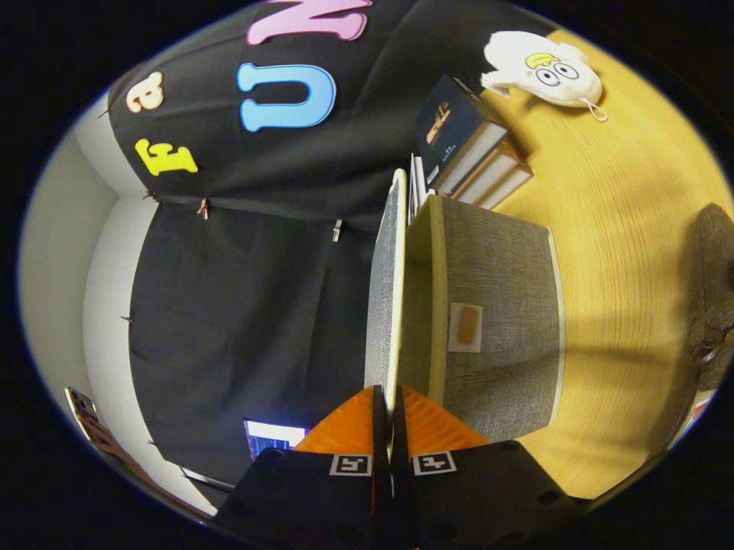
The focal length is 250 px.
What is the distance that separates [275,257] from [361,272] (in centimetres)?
39.5

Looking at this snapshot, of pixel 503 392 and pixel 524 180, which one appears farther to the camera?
pixel 524 180

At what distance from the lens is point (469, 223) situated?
20.0cm

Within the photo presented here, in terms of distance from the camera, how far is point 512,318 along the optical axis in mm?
184

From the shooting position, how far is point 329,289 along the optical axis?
1.071 meters

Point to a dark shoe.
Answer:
(717,290)

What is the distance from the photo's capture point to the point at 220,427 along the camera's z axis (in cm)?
85.7

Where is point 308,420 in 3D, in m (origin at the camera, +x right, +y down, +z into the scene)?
(-0.282, 0.751, 0.938)

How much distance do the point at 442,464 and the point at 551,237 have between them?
29.0cm

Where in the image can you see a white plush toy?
(544, 69)

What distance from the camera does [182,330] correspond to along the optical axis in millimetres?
958

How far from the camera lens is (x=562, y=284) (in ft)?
0.718

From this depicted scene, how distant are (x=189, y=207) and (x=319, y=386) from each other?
126.6 centimetres

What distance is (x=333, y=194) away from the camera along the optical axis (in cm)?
100.0

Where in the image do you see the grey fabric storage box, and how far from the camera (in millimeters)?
[502,321], 180 millimeters

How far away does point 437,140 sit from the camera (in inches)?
13.03

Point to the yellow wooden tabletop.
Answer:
(617,229)

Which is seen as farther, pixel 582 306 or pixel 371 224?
pixel 371 224

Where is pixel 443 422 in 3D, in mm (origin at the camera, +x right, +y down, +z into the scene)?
(32, 73, 88)

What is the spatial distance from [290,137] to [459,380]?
894 millimetres

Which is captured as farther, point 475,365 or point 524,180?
point 524,180
